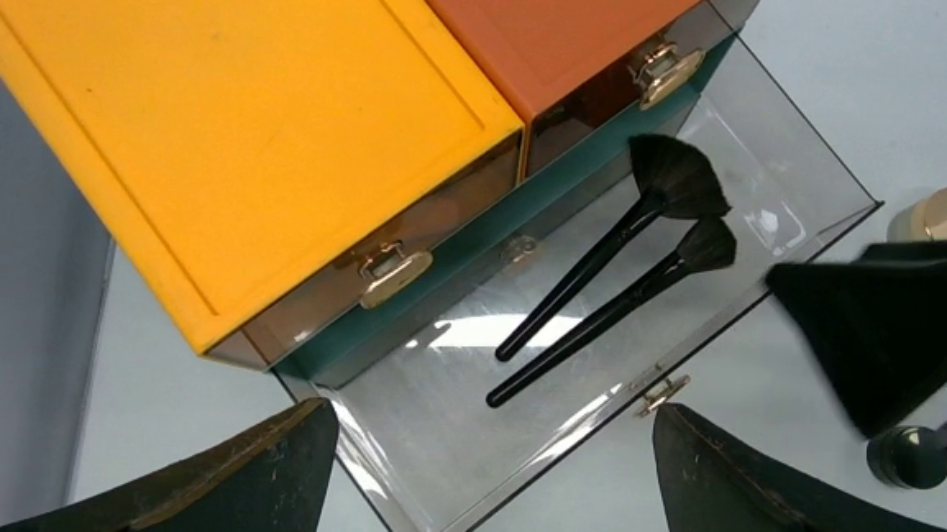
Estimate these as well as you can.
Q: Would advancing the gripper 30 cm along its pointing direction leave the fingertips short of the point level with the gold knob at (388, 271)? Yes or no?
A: no
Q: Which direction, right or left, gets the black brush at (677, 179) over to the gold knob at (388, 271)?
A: left
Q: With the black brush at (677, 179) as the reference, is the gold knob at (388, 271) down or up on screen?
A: down
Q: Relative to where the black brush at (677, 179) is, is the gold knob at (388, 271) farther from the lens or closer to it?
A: closer
